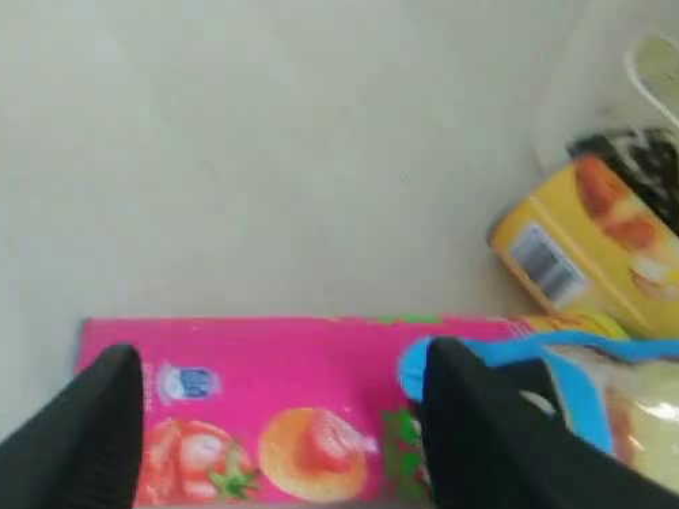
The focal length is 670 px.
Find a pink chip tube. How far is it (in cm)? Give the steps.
Pixel: (291, 406)
Edge pixels: (301, 316), (302, 501)
Size in the image = √((302 − 301)² + (501 − 316)²) = 185 px
True size ≈ 6.5 cm
Distance = focal length × true size ÷ size in the image = 670 × 6.5 ÷ 185 = 23.5 cm
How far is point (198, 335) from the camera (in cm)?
24.8
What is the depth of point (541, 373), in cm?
20.5
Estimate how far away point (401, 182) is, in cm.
37.4
